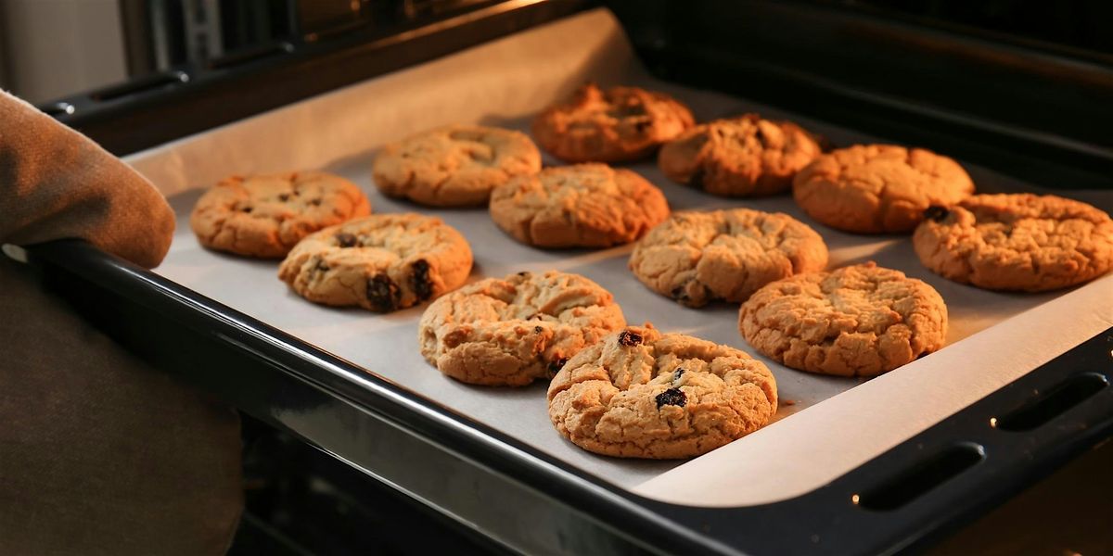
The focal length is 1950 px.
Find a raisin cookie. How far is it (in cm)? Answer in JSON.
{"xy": [660, 396], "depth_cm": 70.4}
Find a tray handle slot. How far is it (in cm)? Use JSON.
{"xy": [920, 477], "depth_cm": 61.9}
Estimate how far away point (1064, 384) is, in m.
0.649
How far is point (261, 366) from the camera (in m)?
0.688
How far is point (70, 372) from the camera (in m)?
0.750
